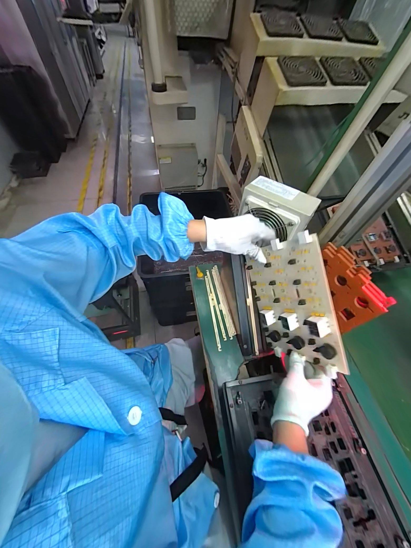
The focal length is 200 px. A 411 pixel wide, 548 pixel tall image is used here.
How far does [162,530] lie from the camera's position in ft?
0.742

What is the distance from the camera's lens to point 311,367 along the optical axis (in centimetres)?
34.3

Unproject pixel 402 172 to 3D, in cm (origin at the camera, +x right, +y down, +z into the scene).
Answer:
(29.9, -15.3, 29.6)

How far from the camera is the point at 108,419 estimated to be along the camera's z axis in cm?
20.3

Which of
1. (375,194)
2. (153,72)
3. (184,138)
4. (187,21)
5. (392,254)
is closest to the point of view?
(375,194)

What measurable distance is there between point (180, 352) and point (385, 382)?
52.9 centimetres

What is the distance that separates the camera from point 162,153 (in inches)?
58.78

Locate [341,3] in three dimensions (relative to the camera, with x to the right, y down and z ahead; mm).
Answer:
(503, -1003, 723)

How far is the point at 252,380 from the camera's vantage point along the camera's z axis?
1.260ft

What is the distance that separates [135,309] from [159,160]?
1.122m

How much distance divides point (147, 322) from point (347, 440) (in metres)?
1.138

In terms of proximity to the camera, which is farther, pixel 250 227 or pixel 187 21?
pixel 187 21

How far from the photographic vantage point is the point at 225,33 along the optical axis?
0.903m

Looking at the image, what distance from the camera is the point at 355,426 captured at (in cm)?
34.6

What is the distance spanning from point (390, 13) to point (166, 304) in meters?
2.077

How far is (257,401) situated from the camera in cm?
37.7

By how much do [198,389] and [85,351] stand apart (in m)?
0.496

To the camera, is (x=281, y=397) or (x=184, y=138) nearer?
(x=281, y=397)

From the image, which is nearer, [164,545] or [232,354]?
[164,545]

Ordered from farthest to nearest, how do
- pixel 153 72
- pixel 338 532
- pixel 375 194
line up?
pixel 153 72
pixel 375 194
pixel 338 532

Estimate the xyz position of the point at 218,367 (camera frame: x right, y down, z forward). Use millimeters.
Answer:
(30, 218, 453)

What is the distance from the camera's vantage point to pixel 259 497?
22.8 centimetres

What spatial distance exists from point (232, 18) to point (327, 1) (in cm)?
37.5
